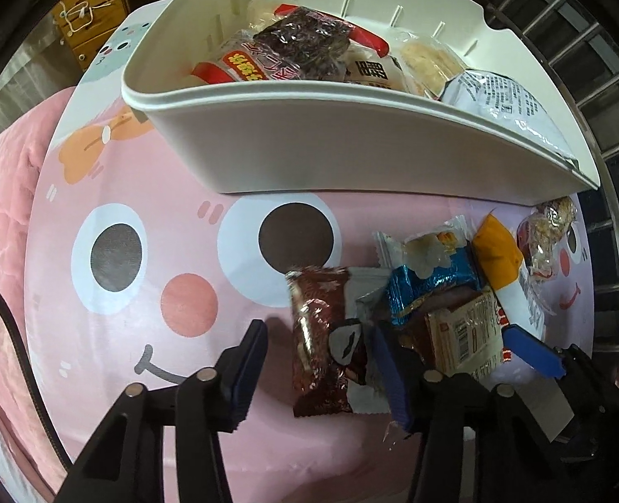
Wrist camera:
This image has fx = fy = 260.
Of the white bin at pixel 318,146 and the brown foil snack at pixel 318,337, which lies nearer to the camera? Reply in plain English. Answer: The white bin is closer.
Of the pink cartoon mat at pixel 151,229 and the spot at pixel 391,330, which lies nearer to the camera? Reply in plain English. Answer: The spot at pixel 391,330 is closer.
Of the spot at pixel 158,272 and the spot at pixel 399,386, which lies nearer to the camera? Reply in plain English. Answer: The spot at pixel 399,386 is closer.
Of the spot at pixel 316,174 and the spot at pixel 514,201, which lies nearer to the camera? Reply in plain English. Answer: The spot at pixel 316,174 is closer.
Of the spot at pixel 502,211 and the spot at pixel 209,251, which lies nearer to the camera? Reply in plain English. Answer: The spot at pixel 209,251 is closer.
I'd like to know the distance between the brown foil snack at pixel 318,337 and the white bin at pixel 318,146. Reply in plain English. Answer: Best guess: 8.4 centimeters.
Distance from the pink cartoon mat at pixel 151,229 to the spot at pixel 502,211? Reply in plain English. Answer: I'd say 26.1 centimeters.
